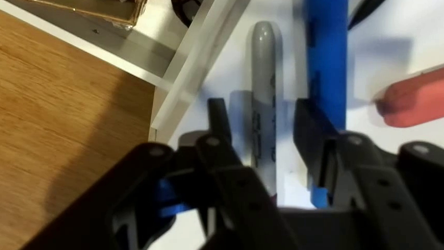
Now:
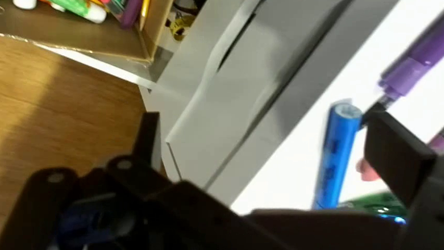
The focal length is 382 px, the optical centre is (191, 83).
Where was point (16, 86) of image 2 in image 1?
[67, 124]
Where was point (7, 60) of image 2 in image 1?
[59, 96]
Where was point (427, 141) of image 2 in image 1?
out of view
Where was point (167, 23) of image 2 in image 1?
hidden
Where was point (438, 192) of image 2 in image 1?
on the gripper
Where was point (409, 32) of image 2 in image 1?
out of view
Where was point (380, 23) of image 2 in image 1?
out of view
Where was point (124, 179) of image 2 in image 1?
on the gripper
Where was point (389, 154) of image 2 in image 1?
on the gripper
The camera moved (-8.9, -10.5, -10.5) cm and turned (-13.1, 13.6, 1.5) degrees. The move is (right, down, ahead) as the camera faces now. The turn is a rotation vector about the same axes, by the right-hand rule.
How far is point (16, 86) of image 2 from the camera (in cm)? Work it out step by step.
Match in image 1: (67, 124)
Lens distortion: small
Corrected for the turn = (67, 124) rotated by (13.1, -13.6, -1.5) degrees = (-44, 40)
Parallax in x = -44 - 16 = -60 px
Pixels from centre = -44 - 191 = -235 px
Depth = (focal length · move right - pixels from centre · move ahead) / parallax = (382 · (-8.9) - (-235) · (-10.5)) / (-60) = (-3399.8 - 2467.5) / (-60) = -5867.3 / (-60) = 97.8 cm
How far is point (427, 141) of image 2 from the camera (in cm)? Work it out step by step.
Match in image 1: out of view, so can't triangulate
Depth by eye ≈ 31.7 cm
